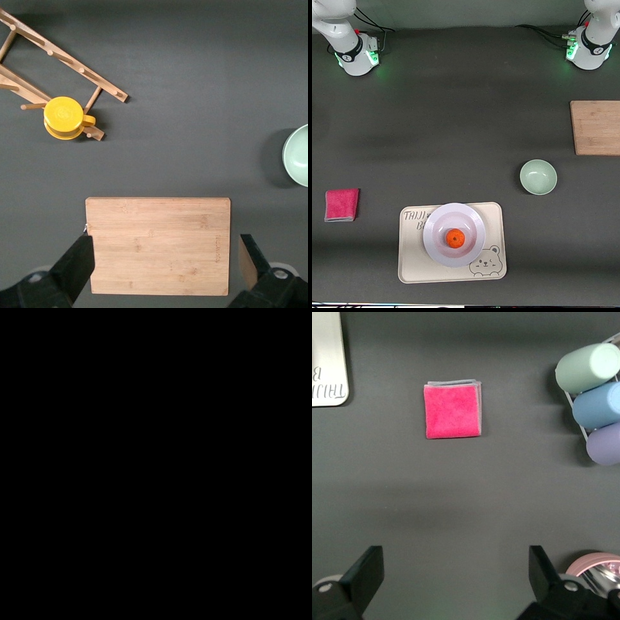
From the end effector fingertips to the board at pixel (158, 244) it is 44.2 cm.
